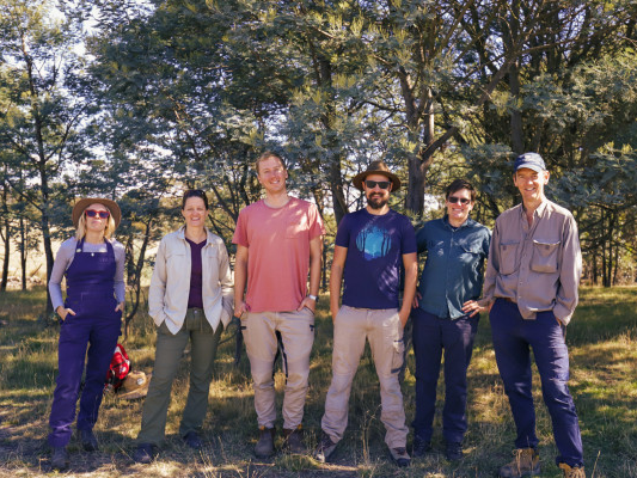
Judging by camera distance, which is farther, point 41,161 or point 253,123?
point 41,161

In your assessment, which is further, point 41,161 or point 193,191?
point 41,161

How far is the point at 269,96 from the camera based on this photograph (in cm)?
707

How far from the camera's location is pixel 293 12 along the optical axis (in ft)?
18.5

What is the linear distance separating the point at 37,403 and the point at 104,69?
12.5 feet

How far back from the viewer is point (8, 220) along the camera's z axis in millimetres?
12032

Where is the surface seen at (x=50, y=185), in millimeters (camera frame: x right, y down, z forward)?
(-5430, -1079, 10911)

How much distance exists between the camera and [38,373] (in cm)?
715

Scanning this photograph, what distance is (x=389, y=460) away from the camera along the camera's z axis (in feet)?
14.2

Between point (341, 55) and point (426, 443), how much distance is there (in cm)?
427

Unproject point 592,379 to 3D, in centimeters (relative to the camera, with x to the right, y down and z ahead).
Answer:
(340, 174, 674)

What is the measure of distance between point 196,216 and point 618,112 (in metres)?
4.80

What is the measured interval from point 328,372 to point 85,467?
11.4 feet

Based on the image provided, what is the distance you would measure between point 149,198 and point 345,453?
3.90 meters

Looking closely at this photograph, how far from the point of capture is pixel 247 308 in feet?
14.6

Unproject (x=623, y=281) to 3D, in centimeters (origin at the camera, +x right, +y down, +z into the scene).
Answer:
(1225, 171, 2182)

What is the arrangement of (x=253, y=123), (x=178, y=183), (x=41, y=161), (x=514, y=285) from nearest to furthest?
1. (x=514, y=285)
2. (x=253, y=123)
3. (x=178, y=183)
4. (x=41, y=161)

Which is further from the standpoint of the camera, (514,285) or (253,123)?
(253,123)

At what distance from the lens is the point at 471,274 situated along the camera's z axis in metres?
4.26

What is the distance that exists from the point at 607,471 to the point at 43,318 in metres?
10.5

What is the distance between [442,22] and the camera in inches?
257

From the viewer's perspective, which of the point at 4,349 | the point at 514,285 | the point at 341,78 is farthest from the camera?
the point at 4,349

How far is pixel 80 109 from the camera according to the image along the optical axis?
11.0 m
